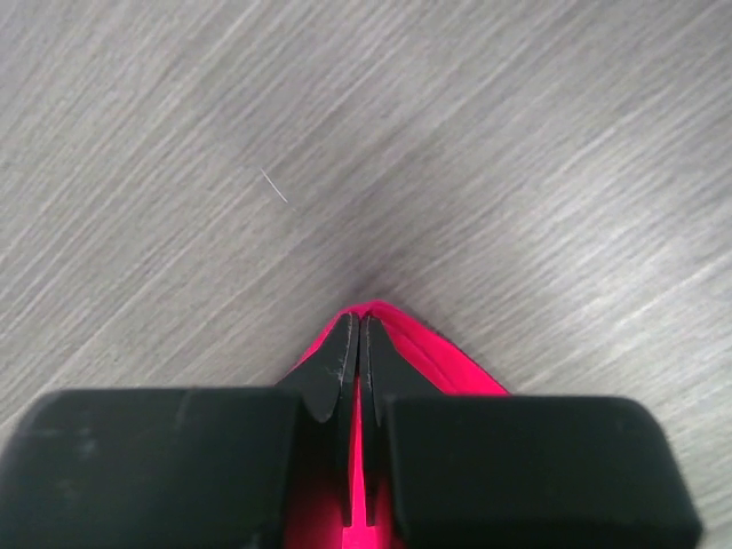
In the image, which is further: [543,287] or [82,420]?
[543,287]

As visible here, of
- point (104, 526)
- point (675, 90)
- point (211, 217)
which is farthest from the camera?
point (211, 217)

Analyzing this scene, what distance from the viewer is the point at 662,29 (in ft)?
0.469

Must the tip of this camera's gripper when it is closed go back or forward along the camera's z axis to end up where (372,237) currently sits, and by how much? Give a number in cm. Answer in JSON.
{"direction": "forward", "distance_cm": 2.3}

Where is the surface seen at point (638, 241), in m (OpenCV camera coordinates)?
(0.094, -0.011, 0.154)

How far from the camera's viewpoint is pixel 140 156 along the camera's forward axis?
189 millimetres

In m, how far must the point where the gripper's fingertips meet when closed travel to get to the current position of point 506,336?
0.058

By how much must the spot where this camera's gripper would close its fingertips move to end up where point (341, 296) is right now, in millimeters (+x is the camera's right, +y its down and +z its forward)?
(-8, -9, 29)

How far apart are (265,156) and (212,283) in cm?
5.8

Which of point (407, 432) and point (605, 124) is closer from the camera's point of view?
point (407, 432)

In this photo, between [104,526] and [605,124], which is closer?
[104,526]

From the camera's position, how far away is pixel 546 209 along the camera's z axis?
0.158 metres

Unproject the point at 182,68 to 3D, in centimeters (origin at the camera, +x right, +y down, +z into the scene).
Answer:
(-7.5, -8.3, 17.9)

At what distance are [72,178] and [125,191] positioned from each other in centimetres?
2.7

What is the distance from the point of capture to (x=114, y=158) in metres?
0.191

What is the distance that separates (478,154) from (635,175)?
0.174 ft

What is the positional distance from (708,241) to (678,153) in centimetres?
3.1

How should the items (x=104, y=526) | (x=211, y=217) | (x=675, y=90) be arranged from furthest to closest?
(x=211, y=217) → (x=675, y=90) → (x=104, y=526)

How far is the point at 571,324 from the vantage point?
6.38 inches

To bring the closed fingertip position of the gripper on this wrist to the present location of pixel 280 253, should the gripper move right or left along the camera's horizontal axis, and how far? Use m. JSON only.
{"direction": "left", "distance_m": 0.032}

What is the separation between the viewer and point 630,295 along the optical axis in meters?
0.157

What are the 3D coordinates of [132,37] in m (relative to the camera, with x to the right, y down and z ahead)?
(-0.096, -0.097, 0.181)

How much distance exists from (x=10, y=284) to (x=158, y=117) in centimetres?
11.3

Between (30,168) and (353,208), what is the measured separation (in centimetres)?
15.2

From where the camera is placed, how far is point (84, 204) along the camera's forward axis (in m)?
0.198

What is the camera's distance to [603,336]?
6.32 inches

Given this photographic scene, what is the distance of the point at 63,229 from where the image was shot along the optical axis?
0.202 m
